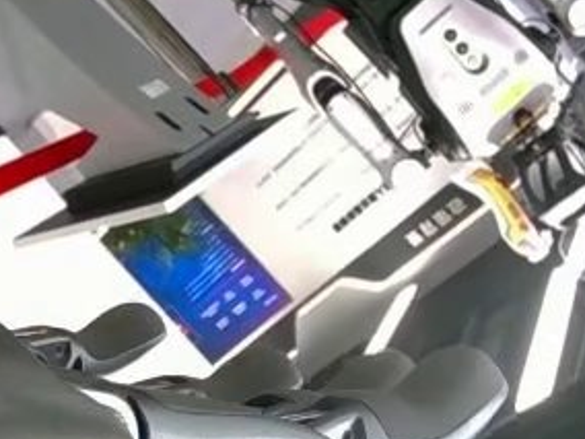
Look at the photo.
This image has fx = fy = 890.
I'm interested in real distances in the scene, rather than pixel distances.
Query: What is the direct line distance between the point at <522, 73> and the point at <338, 250>? Tell me briefly.
Result: ~5.36m
Query: How far does the camera sit from the point at <522, 73>? Tell me briefly.
Result: 2.08m, roughly.
Query: How much distance separates the camera from the point at <355, 126>? Tell me briefly.
Result: Around 2.20m.
Query: Tell me how far into the scene the point at <365, 31> sits, measured from the camera. Tell me briefly.
Result: About 2.18m.
Query: Could you figure out which of the point at <452, 42> and the point at <338, 250> is farther away? Tell me briefly.
Result: The point at <338, 250> sits farther back.
Query: The point at <326, 50> is how far from the camera? Tell me briefly.
Result: 2.37m from the camera.
Query: What is the depth value of the point at <485, 89>? Tell me briefly.
Result: It's 2.09m away.
